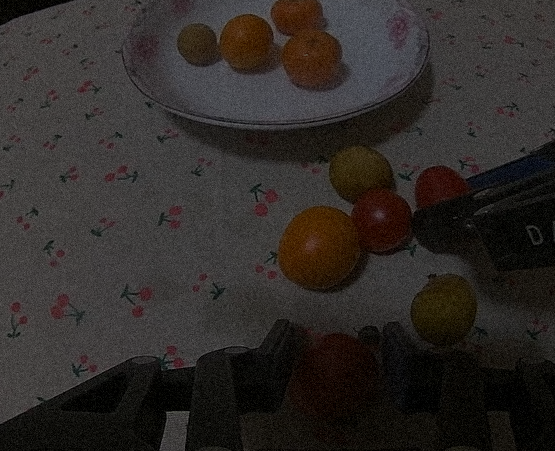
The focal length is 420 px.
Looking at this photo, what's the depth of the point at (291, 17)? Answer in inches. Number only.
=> 10.3
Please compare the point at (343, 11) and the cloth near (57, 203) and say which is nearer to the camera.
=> cloth near (57, 203)
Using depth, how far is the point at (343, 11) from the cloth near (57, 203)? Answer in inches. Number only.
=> 9.1
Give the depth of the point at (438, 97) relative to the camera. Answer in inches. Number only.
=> 9.9
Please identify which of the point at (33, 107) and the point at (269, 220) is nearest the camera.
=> point at (269, 220)
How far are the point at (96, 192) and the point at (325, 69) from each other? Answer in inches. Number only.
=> 5.7
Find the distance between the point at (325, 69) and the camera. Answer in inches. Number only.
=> 9.1
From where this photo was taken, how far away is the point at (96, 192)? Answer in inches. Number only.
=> 8.5
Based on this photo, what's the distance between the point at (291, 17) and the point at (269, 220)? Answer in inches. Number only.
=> 5.8
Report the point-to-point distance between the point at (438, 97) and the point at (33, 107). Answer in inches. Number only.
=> 10.8
